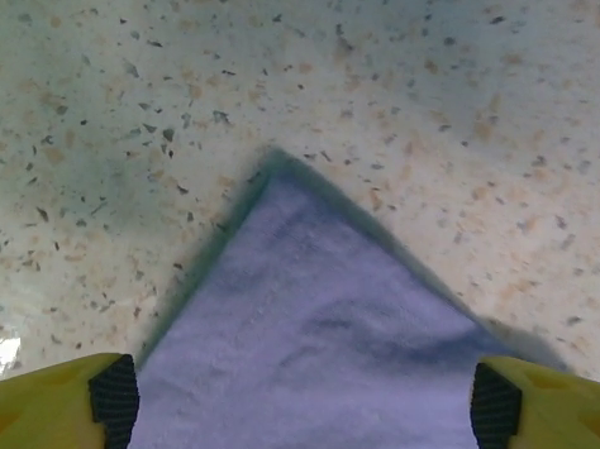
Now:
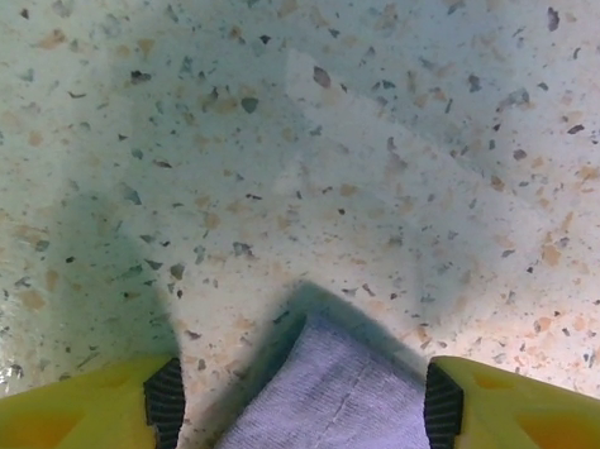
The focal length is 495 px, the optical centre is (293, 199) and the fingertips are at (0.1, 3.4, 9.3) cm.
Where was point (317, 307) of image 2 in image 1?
[283, 170]
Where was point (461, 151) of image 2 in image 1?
[398, 37]
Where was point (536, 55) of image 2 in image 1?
out of view
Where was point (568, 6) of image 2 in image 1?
out of view
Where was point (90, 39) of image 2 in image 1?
out of view
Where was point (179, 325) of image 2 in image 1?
[171, 181]
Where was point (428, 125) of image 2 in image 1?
[369, 15]
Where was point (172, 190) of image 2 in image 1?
[163, 65]
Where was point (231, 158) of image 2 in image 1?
[209, 40]
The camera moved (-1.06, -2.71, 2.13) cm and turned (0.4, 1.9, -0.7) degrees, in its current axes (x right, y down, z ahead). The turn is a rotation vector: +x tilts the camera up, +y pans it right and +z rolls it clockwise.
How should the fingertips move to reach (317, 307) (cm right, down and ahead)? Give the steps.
Same point in image 1: (283, 170)
Lens distortion: small
Without the rotation = (283, 170) rotated by (-0.4, -1.9, 0.7) degrees = (267, 173)
Shift in y = 173 - 307 = -134 px
Pixels from centre = 173 - 199 = -26 px
Depth = (focal length · move down - pixels from centre · move ahead) / shift = (495 · (-2.71) - (-26) · 2.13) / (-134) = (-1341.45 - (-55.38)) / (-134) = -1286.07 / (-134) = 9.6 cm
Right of the camera = (x - centre x) · depth / focal length = (317 - 293) · 9.6 / 495 = 0.5 cm
Down from the camera = (y - centre y) · depth / focal length = (307 - 199) · 9.6 / 495 = 2.1 cm
From the fingertips = (right, down, depth) - fingertips = (0.5, 2.1, 9.6) - (0.1, 3.4, 9.3) = (0.4, -1.3, 0.3) cm
Would the fingertips close on that exact spot? maybe
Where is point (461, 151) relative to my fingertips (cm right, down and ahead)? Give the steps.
Same point in image 1: (398, 37)
Lens distortion: small
Without the rotation = (398, 37) rotated by (-0.4, -1.9, 0.7) degrees = (383, 43)
Shift in y = 43 - 151 = -108 px
Pixels from centre = 43 - 199 = -156 px
Depth = (focal length · move down - pixels from centre · move ahead) / shift = (495 · (-2.71) - (-156) · 2.13) / (-108) = (-1341.45 - (-332.28)) / (-108) = -1009.17 / (-108) = 9.3 cm
Right of the camera = (x - centre x) · depth / focal length = (461 - 293) · 9.3 / 495 = 3.2 cm
Down from the camera = (y - centre y) · depth / focal length = (151 - 199) · 9.3 / 495 = -0.9 cm
From the fingertips = (right, down, depth) - fingertips = (3.2, -0.9, 9.3) - (0.1, 3.4, 9.3) = (3.1, -4.3, 0.0) cm
Would the fingertips close on that exact spot? no
